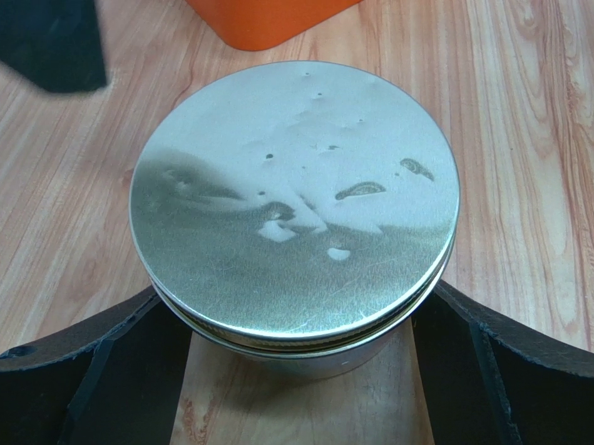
What's the actual width across the lid? (Unit: mm) Number only.

78

Which is at less depth: the lid or the orange tray?

lid

